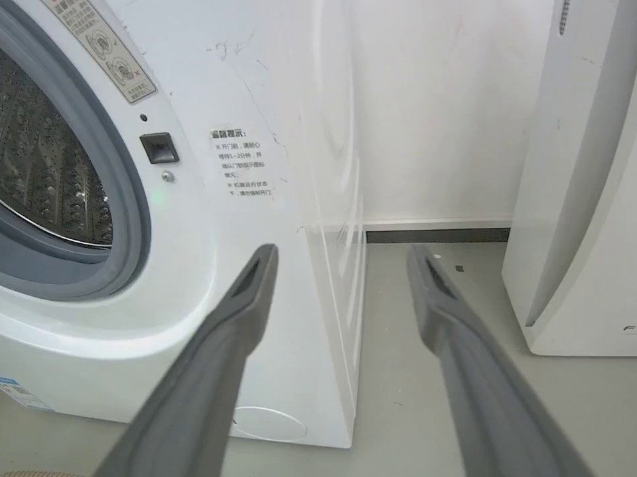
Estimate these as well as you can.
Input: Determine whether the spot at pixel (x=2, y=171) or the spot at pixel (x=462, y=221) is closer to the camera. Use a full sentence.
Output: Measured from the camera, the closer of the spot at pixel (x=2, y=171) and the spot at pixel (x=462, y=221) is the spot at pixel (x=2, y=171).
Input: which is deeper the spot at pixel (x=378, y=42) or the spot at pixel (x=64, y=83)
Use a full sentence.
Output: Ranking the spot at pixel (x=378, y=42) and the spot at pixel (x=64, y=83) by depth, the farther comes out as the spot at pixel (x=378, y=42).
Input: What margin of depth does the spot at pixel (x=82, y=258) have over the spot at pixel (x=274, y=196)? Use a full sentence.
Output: Taking the spot at pixel (x=274, y=196) as the reference, the spot at pixel (x=82, y=258) is farther away by 216 millimetres.
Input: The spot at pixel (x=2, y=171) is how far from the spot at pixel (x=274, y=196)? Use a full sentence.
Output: The distance of the spot at pixel (x=274, y=196) from the spot at pixel (x=2, y=171) is about 485 millimetres.
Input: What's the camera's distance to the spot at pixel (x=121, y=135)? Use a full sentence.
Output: The image puts the spot at pixel (x=121, y=135) at a depth of 242 millimetres.
